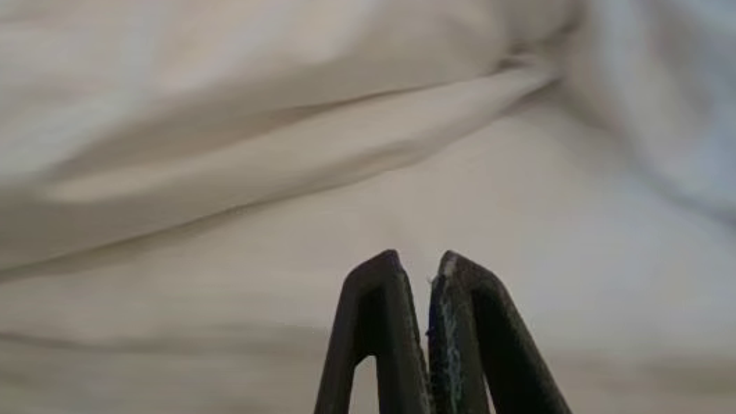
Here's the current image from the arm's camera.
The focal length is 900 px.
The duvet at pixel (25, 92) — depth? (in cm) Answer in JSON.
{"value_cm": 32.4}
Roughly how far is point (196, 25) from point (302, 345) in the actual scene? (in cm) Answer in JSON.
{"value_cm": 12.6}
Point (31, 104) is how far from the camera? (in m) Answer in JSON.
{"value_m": 0.323}
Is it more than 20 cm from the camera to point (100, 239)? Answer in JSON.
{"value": true}
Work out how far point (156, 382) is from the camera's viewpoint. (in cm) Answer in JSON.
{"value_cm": 35.6}
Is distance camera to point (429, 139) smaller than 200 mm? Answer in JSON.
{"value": false}
